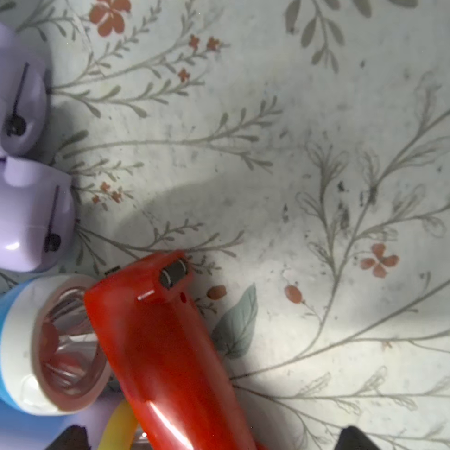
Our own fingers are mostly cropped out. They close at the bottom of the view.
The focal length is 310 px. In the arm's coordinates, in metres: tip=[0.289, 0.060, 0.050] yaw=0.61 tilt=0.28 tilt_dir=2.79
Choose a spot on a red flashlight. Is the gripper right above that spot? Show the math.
Red flashlight: at (169, 370)
Going straight down, the gripper lands at: (223, 414)
Offset right in the picture ≈ -0.017 m
Offset up in the picture ≈ 0.017 m
Picture right, in the arm's axes = (cos(yaw), sin(yaw)) = (cos(0.61), sin(0.61)) = (0.820, 0.573)
Picture up, in the arm's axes = (-sin(yaw), cos(yaw)) = (-0.573, 0.820)
Move = offset right * picture right + offset up * picture up = -0.017 * (0.820, 0.573) + 0.017 * (-0.573, 0.820) = (-0.024, 0.004) m
New position = tip + move = (0.289, 0.060) + (-0.024, 0.004) = (0.265, 0.064) m
Distance to move = sqrt((-0.024)^2 + 0.004^2) = 0.024 m
Lined up (within 0.02 m)? 0.024 >= 0.02, so no
